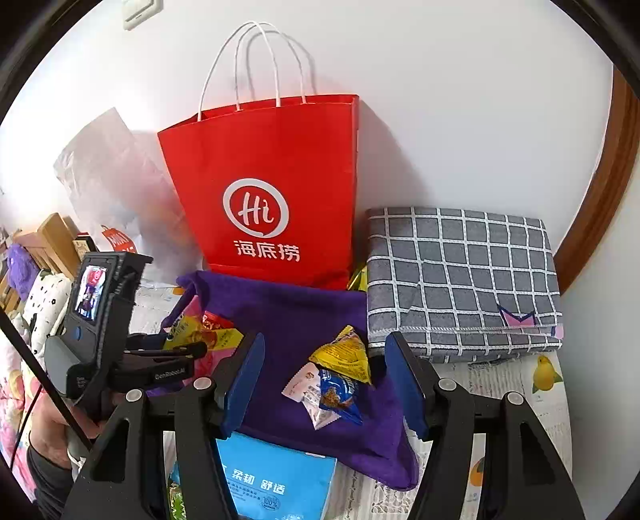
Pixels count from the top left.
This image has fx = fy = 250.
Operator: Determine the distance from the spot at pixel x=362, y=470 to the spot at pixel x=188, y=140.
A: 399 millimetres
B: 670 millimetres
Robot: A
Operator: Which lies at the greater depth: the spot at pixel x=457, y=373 or the spot at pixel x=401, y=455?
A: the spot at pixel x=401, y=455
B: the spot at pixel x=457, y=373
Robot: B
Operator: Check whether the distance from the camera to the spot at pixel x=362, y=470 exceeds 100 millimetres.
A: Yes
B: No
Robot: A
Operator: What's the distance to the spot at pixel x=343, y=185 from the camera position?
A: 500 millimetres
B: 1036 millimetres
C: 241 millimetres
D: 116 millimetres
Robot: C
Operator: Which is the more distant of the spot at pixel x=312, y=287 and the spot at pixel x=188, y=140?
A: the spot at pixel x=188, y=140
B: the spot at pixel x=312, y=287
Robot: B
Operator: Estimate the distance from the camera to the spot at pixel x=527, y=231.
A: 71 millimetres
B: 149 millimetres
C: 314 millimetres
Robot: C
